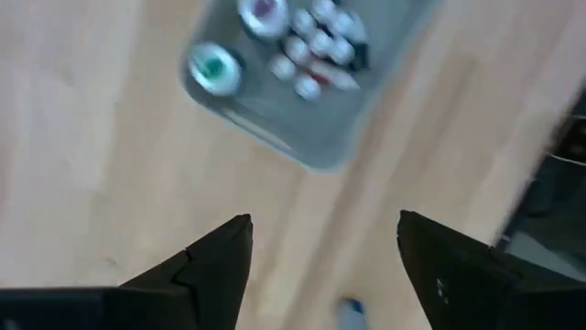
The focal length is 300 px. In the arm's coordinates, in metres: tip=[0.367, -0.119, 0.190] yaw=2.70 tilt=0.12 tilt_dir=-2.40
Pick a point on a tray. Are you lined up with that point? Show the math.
Tray: pixel (302, 137)
Spot straight below the gripper: (297, 142)
Offset right in the picture: about 0.005 m
Offset up in the picture: about 0.006 m
Picture right, in the arm's axes = (cos(yaw), sin(yaw)) = (cos(2.70), sin(2.70)) = (-0.904, 0.427)
Picture up, in the arm's axes = (-sin(yaw), cos(yaw)) = (-0.427, -0.904)
Move = offset right * picture right + offset up * picture up = 0.005 * (-0.904, 0.427) + 0.006 * (-0.427, -0.904) = (-0.007, -0.003) m
Goal = tip + move = (0.367, -0.119) + (-0.007, -0.003) = (0.360, -0.122) m
Length of the move = sqrt((-0.007)^2 + (-0.003)^2) = 0.008 m
Lined up (within 0.02 m)? 0.008 < 0.02, so yes
